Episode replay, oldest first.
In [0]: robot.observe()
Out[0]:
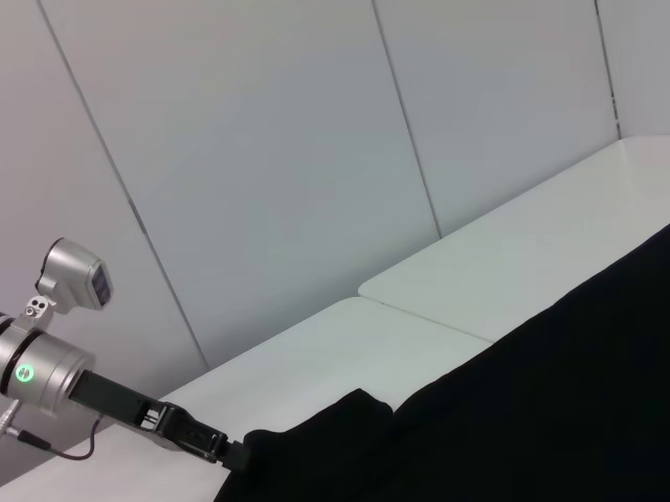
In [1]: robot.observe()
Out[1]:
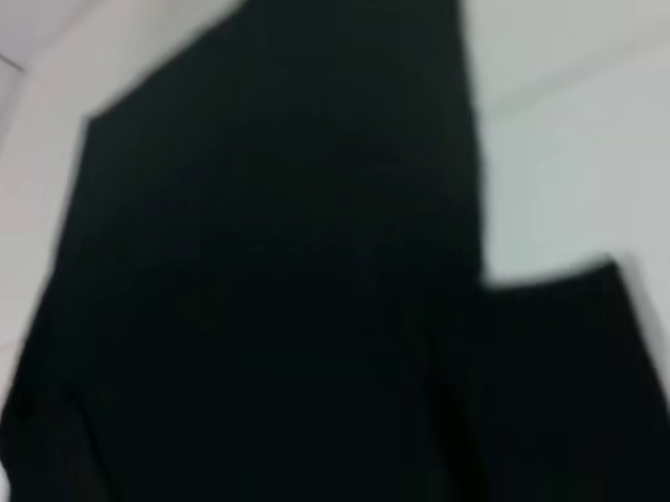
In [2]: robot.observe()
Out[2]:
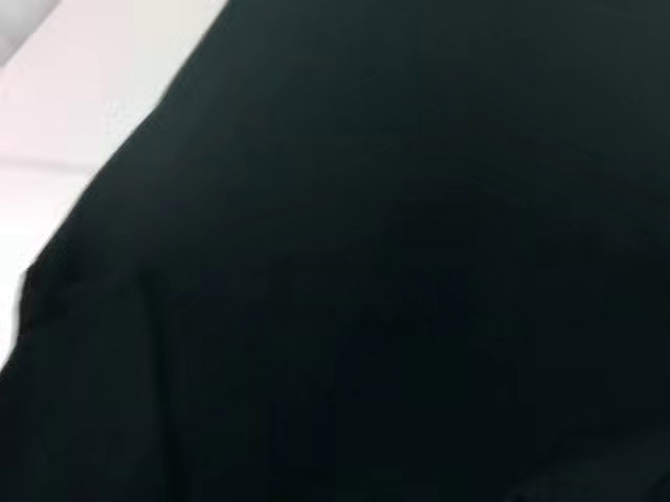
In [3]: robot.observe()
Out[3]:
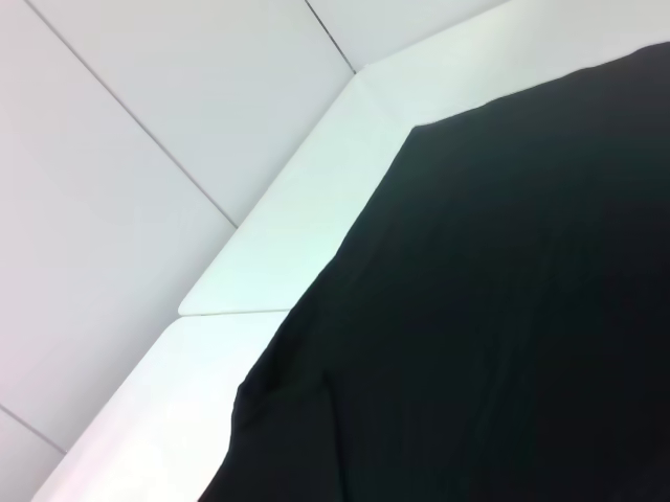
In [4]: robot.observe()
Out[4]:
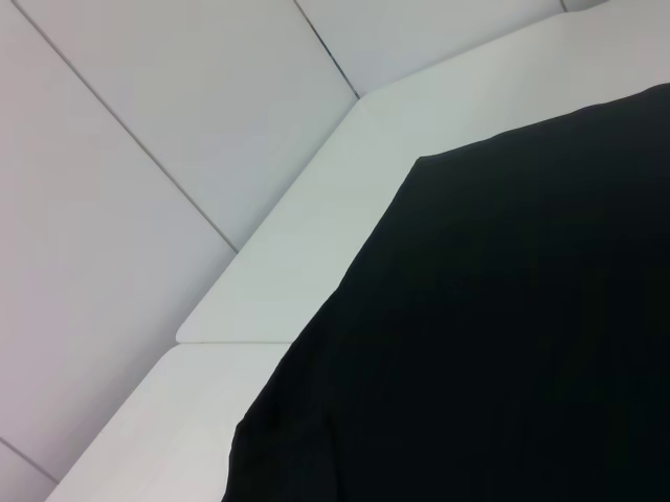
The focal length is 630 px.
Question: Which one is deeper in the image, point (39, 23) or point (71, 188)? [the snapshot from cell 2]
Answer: point (39, 23)

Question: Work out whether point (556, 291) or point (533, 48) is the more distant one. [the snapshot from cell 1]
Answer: point (533, 48)

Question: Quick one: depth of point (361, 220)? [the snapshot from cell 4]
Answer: approx. 78.0 centimeters

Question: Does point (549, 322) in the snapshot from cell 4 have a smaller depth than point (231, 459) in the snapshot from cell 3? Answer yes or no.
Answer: yes

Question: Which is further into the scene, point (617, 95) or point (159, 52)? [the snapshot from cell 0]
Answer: point (617, 95)

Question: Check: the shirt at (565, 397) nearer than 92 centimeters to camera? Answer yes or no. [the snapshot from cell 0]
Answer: yes

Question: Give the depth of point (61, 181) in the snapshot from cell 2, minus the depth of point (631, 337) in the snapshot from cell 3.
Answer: 18.8 centimeters

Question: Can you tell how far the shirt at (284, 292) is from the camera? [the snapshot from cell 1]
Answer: approx. 45.3 centimeters

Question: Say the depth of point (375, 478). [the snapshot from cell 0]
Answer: approx. 48.6 centimeters

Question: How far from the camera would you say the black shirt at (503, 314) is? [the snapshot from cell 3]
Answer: approx. 46.3 centimeters

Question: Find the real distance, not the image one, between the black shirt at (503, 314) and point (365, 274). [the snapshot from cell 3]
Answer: approx. 18.6 centimeters

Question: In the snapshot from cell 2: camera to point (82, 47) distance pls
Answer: approx. 71.7 centimeters

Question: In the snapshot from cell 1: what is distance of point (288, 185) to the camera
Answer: approx. 50.2 centimeters

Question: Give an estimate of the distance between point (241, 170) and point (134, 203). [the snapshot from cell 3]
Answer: approx. 18.2 centimeters

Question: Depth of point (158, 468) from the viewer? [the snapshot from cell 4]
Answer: approx. 63.9 centimeters

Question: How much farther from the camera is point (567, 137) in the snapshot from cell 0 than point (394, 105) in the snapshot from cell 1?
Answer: 56.9 centimeters

